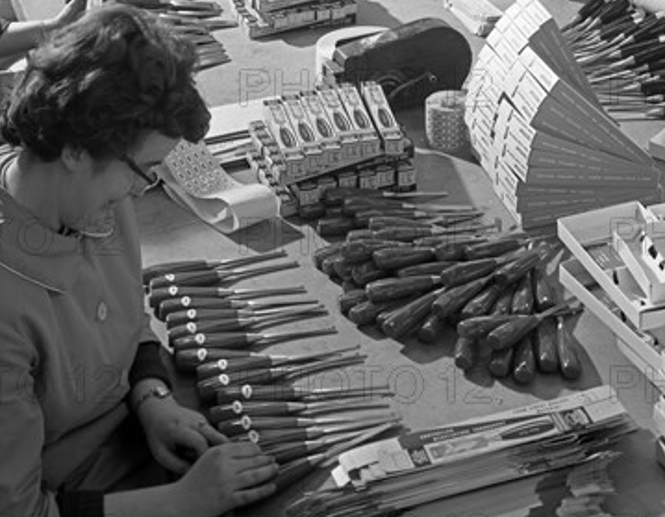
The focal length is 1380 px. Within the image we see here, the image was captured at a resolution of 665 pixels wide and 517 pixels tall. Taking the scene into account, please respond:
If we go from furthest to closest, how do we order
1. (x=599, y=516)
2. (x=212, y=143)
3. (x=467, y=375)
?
(x=212, y=143) > (x=467, y=375) > (x=599, y=516)

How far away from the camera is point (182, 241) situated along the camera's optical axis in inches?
161

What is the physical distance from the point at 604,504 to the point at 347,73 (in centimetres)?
208

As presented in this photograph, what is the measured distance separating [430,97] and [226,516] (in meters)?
1.89

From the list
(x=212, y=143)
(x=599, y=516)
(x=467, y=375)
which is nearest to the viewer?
(x=599, y=516)

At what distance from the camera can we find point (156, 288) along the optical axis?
3.79 metres

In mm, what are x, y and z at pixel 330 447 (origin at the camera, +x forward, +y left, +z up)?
(3199, 3, -433)

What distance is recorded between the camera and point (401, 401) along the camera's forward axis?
11.1 ft

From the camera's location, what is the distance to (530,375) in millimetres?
3387

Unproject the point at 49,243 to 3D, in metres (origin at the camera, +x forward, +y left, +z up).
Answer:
(2.92, 0.59, 0.03)

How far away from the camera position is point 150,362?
337 centimetres

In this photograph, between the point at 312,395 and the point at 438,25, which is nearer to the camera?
the point at 312,395

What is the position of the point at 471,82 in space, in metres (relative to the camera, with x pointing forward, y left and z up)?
(4.24, -0.43, 0.54)

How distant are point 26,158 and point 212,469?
2.53 feet

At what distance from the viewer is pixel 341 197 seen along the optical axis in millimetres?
4135

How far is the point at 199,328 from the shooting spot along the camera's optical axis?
3.61 m

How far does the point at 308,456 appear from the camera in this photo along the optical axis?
125 inches

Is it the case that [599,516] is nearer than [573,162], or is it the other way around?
[599,516]

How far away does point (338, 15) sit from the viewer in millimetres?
5401

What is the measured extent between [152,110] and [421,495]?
3.22 ft

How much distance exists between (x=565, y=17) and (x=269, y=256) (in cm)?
204

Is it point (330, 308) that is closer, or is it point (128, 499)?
point (128, 499)

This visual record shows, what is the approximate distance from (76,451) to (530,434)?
1025 mm
